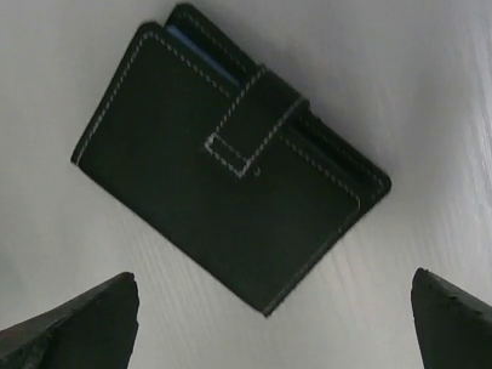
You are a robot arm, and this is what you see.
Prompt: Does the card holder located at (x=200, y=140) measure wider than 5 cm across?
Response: Yes.

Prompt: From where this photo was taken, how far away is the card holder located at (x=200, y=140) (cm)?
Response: 17.7

